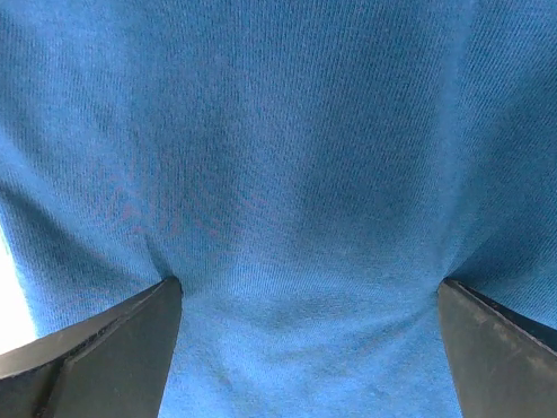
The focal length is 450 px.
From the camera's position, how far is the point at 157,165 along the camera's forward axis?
4.78 inches

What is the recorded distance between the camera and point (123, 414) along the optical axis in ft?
0.342

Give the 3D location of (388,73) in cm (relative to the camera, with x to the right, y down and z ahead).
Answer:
(2.5, -3.1, 10.1)

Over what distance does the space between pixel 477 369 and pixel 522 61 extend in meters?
0.075

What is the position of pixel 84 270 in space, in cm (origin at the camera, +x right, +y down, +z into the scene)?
(-6.1, 1.9, 14.3)

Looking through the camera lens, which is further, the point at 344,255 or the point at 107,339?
the point at 344,255

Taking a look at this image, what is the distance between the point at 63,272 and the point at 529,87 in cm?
14.1

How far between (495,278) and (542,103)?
5.3cm

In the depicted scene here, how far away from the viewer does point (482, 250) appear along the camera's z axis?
0.126 metres

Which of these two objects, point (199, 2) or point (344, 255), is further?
point (344, 255)

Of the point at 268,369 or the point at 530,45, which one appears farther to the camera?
the point at 268,369

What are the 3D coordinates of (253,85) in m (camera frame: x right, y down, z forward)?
(-0.006, -0.029, 0.107)

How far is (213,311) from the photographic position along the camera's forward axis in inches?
5.78

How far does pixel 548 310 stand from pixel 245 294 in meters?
0.094

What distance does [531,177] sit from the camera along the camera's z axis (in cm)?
11.2

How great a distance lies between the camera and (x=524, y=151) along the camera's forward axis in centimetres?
10.9

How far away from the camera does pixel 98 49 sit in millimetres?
110

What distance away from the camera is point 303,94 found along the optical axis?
0.349 feet

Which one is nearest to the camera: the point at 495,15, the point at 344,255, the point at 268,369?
the point at 495,15

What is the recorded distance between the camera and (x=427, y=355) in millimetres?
149

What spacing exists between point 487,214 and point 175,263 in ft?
0.305

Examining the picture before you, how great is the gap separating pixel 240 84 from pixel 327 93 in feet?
0.068

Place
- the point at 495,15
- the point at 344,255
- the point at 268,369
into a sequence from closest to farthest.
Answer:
the point at 495,15, the point at 344,255, the point at 268,369
